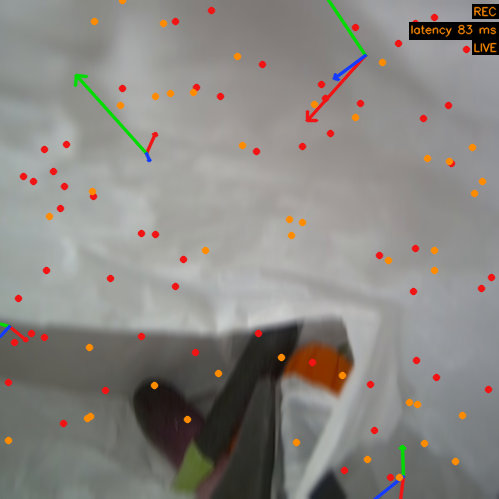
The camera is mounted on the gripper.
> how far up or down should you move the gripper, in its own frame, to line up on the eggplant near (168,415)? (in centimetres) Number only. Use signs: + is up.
-15.5
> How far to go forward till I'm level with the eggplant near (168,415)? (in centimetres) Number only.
9.4
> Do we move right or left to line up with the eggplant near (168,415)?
left
